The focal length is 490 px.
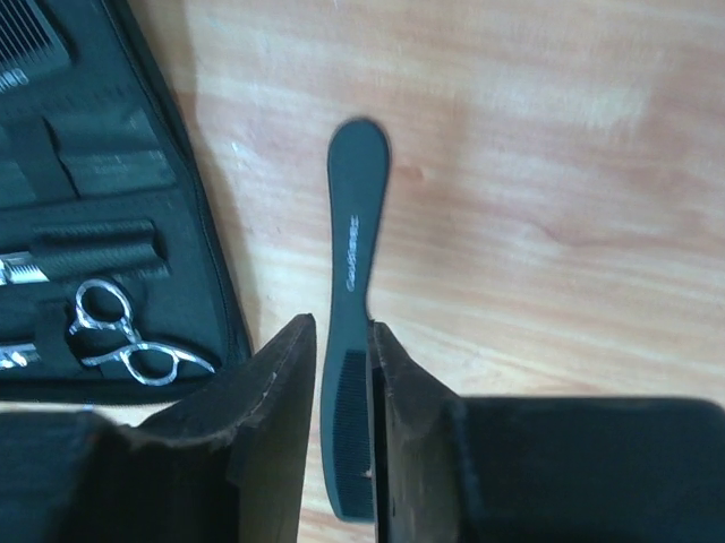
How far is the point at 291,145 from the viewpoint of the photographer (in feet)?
0.562

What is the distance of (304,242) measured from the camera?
0.618ft

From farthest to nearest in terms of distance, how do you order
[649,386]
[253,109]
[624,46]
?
[649,386]
[253,109]
[624,46]

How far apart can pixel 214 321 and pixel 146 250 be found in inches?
1.54

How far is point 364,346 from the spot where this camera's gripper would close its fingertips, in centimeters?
5.8

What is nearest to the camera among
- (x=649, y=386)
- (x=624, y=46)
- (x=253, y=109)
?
(x=624, y=46)

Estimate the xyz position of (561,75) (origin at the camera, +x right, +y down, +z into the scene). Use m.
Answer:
(0.061, -0.060, 0.148)

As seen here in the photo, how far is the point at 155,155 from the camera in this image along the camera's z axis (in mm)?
173

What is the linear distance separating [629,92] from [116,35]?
15.8cm

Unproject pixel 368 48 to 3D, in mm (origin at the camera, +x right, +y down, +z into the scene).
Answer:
(2, -71, 153)

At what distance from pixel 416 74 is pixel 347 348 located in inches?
4.40

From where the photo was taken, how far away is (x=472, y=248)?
179 millimetres

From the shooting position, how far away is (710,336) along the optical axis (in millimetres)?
181

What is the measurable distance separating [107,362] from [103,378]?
0.040ft

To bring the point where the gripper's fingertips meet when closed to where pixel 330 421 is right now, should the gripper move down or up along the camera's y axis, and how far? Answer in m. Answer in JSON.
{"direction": "down", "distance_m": 0.053}

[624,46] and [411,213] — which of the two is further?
[411,213]

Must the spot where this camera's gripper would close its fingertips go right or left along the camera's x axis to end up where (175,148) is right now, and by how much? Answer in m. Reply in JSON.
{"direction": "left", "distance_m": 0.058}

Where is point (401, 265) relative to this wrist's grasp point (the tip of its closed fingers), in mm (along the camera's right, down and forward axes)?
(22, -19, 37)

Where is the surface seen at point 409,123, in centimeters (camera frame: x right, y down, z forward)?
(1.6, -4.9, 16.2)

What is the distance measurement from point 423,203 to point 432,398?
101 millimetres

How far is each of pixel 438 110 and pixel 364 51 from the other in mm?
30

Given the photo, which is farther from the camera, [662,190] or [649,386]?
[649,386]

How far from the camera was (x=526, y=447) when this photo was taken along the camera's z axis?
33 mm

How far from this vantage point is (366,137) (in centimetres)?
16.5

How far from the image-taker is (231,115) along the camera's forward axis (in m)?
0.169

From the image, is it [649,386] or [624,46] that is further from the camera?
[649,386]

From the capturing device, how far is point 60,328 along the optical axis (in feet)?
0.684
